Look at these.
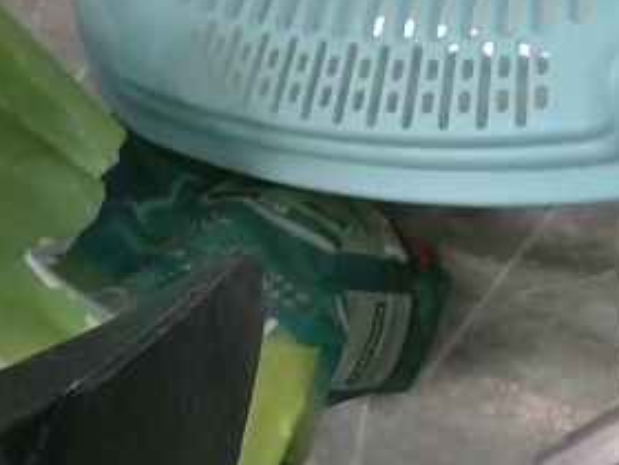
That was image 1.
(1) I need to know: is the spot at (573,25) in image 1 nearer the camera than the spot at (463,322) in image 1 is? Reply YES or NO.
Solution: YES.
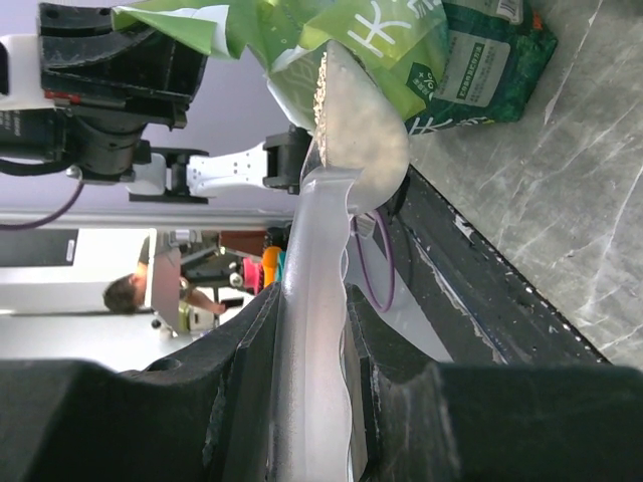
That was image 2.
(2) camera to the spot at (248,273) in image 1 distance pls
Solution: 0.144 m.
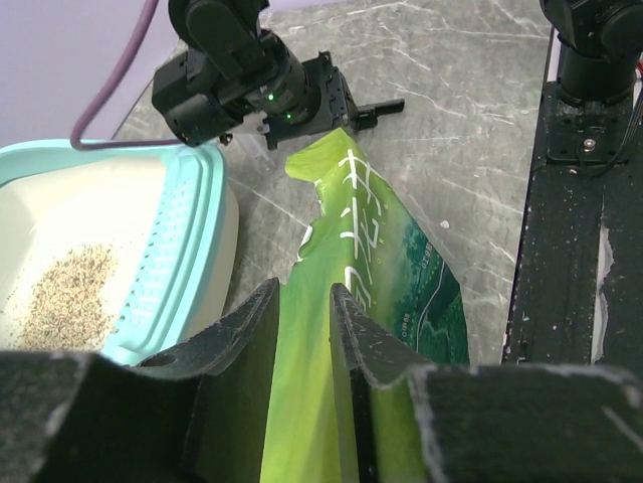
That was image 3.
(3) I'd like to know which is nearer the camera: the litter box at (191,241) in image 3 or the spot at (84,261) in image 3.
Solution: The litter box at (191,241) in image 3.
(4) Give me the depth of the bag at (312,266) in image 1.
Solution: 0.334 m.
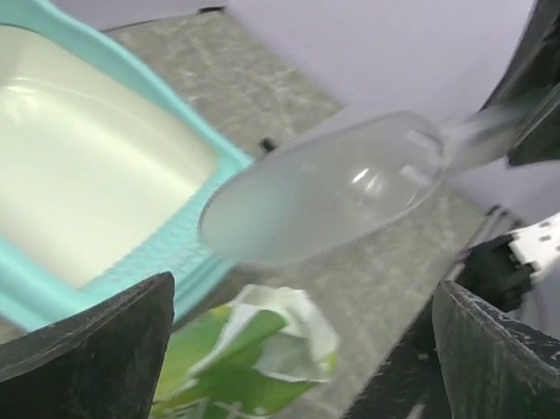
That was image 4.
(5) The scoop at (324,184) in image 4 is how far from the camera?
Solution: 0.212 m.
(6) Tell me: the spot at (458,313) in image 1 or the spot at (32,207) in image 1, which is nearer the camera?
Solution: The spot at (32,207) in image 1.
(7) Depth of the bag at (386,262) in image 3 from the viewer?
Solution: 0.243 m.
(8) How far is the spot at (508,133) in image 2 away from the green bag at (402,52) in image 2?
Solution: 0.140 m.
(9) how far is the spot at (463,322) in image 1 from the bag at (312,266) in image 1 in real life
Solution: 0.106 m.
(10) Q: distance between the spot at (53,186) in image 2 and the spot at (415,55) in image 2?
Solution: 0.763 m.
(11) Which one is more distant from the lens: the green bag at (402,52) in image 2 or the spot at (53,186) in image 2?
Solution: The spot at (53,186) in image 2.
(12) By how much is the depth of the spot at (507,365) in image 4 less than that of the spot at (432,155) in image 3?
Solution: 0.372 m.
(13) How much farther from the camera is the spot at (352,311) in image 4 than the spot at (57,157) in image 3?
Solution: 0.128 m.
